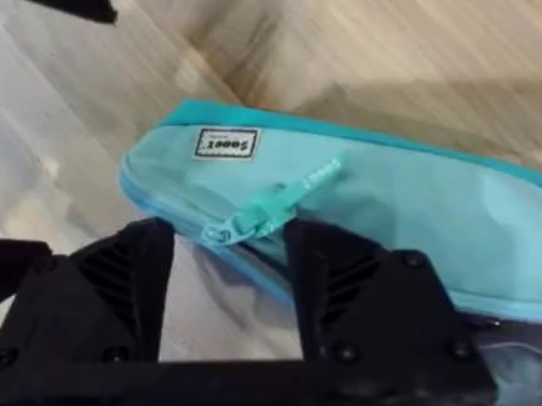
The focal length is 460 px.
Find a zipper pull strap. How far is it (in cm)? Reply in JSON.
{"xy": [266, 211], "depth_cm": 20.6}
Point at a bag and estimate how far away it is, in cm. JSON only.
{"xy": [234, 169], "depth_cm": 22.9}
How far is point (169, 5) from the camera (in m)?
0.283
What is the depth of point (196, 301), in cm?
30.8
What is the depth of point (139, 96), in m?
0.298
